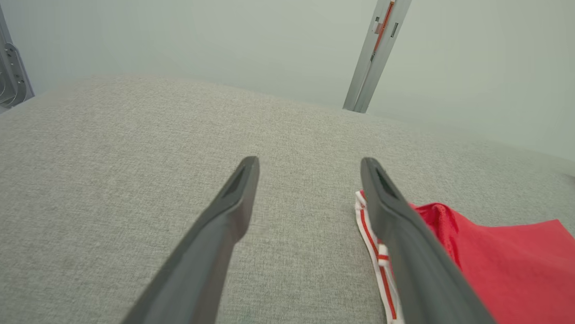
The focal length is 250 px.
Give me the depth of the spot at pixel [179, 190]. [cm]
22.8
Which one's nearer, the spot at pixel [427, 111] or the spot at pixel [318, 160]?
spot at pixel [318, 160]
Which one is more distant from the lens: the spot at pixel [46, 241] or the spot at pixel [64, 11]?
spot at pixel [64, 11]
